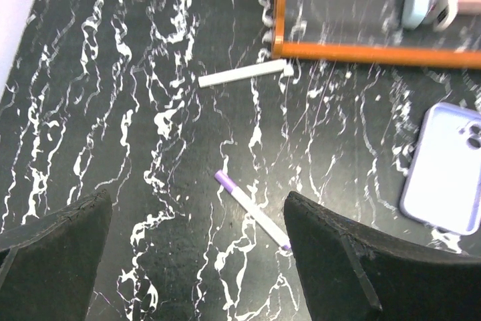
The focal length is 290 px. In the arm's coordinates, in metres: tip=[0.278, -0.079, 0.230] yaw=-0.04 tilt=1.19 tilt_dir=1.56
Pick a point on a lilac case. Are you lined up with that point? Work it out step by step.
Lilac case: at (443, 187)
Spot straight below the gripper: (211, 231)
Gap right in the picture ≈ 0.275 m
Gap up in the picture ≈ 0.047 m
Picture right, in the arm's axes = (cos(yaw), sin(yaw)) = (cos(-0.04), sin(-0.04)) = (0.999, -0.040)
Picture up, in the arm's axes = (-sin(yaw), cos(yaw)) = (0.040, 0.999)
Move = gap right × picture right + gap up × picture up = 0.275 × (0.999, -0.040) + 0.047 × (0.040, 0.999) = (0.277, 0.036) m
New position = tip + move = (0.278, -0.079) + (0.277, 0.036) = (0.555, -0.043) m
Length of the move = √(0.277² + 0.036²) = 0.279 m
Lined up (within 0.02 m)? 0.279 ≥ 0.02, so no
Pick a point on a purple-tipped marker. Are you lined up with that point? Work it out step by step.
Purple-tipped marker: at (264, 221)
Spot straight below the gripper: (211, 231)
Gap right in the picture ≈ 0.063 m
Gap up in the picture ≈ 0.012 m
Picture right, in the arm's axes = (cos(yaw), sin(yaw)) = (cos(-0.04), sin(-0.04)) = (0.999, -0.040)
Picture up, in the arm's axes = (-sin(yaw), cos(yaw)) = (0.040, 0.999)
Move = gap right × picture right + gap up × picture up = 0.063 × (0.999, -0.040) + 0.012 × (0.040, 0.999) = (0.063, 0.009) m
New position = tip + move = (0.278, -0.079) + (0.063, 0.009) = (0.341, -0.070) m
Length of the move = √(0.063² + 0.009²) = 0.064 m
Lined up (within 0.02 m)? 0.064 ≥ 0.02, so no
